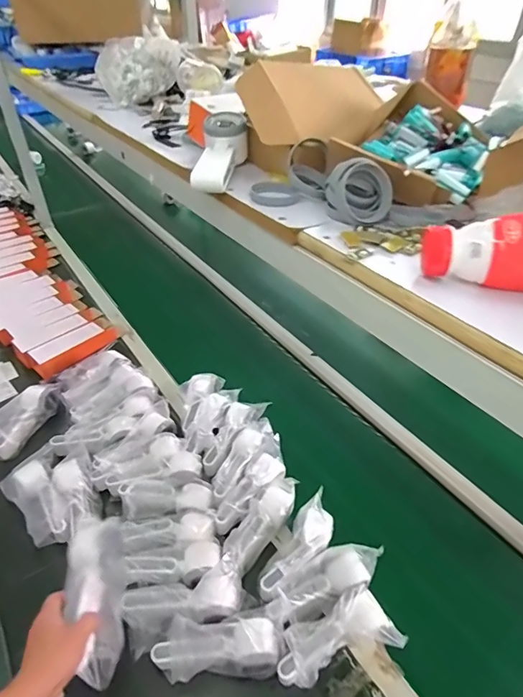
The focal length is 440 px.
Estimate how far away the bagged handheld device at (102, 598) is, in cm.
58.0
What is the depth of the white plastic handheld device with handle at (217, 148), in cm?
55.1
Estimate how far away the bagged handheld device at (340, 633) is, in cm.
60.4
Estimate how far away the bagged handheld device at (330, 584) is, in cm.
65.3
